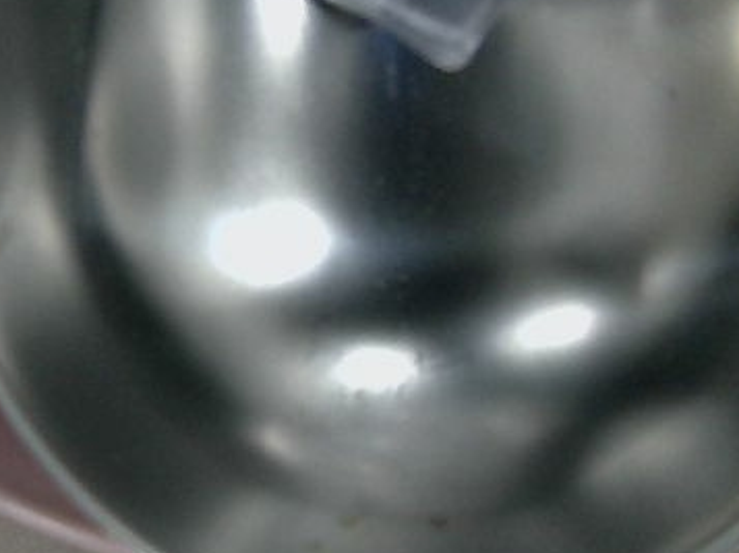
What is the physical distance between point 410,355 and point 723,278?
0.123ft

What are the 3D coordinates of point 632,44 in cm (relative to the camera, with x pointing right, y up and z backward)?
(3.2, 2.8, -11.9)

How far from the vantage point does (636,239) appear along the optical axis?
118mm

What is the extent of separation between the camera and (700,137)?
117 mm

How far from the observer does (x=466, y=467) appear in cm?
11.5

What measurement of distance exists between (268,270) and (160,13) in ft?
0.11

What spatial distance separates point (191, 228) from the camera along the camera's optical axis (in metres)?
0.12

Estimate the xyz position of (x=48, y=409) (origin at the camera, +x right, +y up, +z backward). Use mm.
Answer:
(-38, -16, -110)

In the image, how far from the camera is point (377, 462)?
0.380 ft

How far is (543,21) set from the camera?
0.394 ft

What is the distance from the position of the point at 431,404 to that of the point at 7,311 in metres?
0.05

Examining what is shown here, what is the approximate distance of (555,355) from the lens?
0.388 ft

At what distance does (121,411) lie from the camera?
11.4 cm

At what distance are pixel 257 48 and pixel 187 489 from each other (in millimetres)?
55

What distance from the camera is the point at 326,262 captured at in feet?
0.40

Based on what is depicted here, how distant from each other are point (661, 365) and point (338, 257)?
0.04 m

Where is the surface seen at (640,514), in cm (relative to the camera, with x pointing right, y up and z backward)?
(3.1, -2.7, -11.0)

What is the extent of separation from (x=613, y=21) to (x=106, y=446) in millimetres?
80
